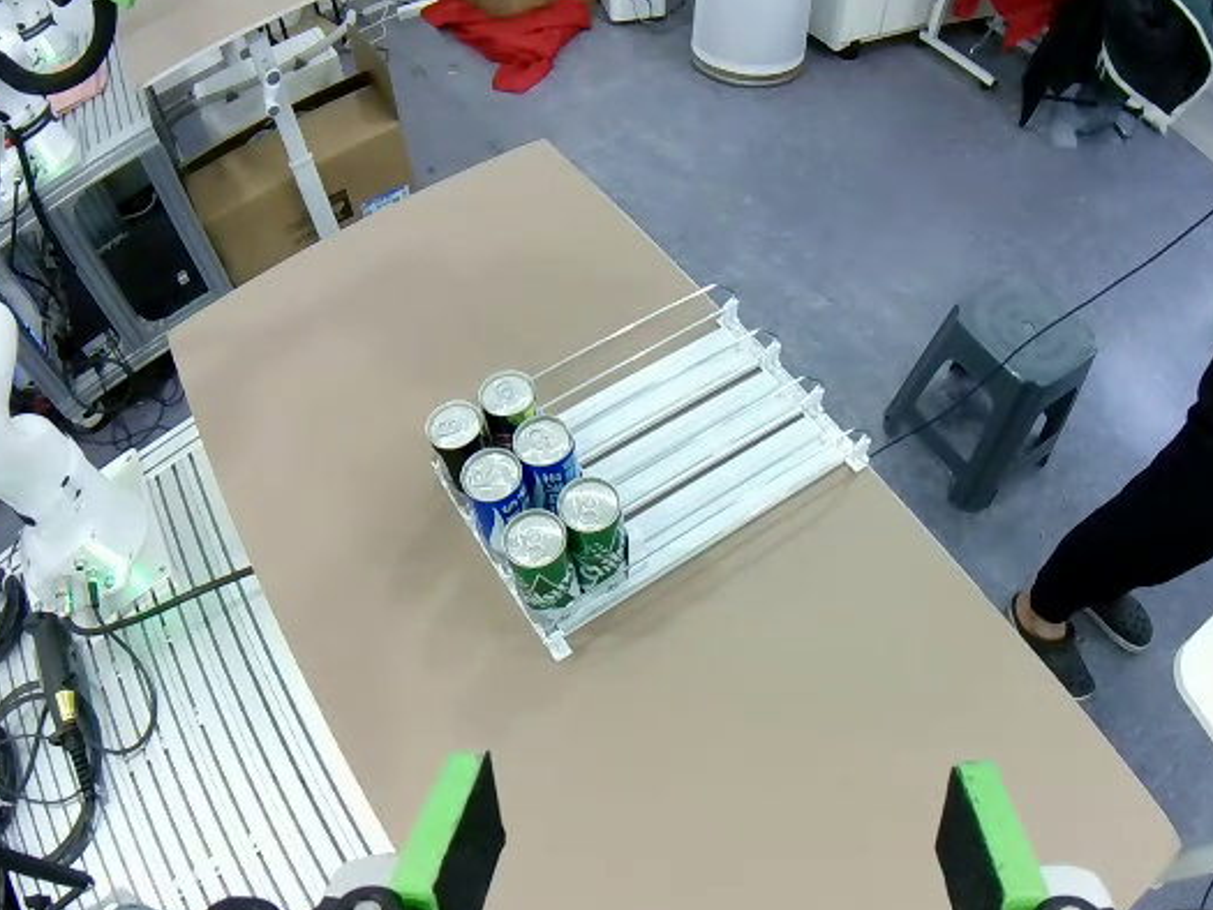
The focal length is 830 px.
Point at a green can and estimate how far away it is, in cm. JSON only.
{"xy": [534, 539], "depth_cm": 64.9}
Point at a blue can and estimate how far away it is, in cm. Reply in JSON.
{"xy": [539, 444], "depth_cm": 68.6}
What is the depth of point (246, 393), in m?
0.872
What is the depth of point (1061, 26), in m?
2.137
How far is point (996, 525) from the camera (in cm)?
186.3
